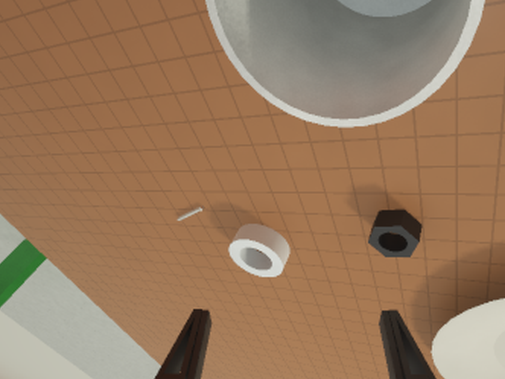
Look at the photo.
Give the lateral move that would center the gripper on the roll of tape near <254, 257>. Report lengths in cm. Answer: 3.8 to the left
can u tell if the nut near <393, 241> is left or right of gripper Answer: right
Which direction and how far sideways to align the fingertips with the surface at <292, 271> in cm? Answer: 0.2 to the left
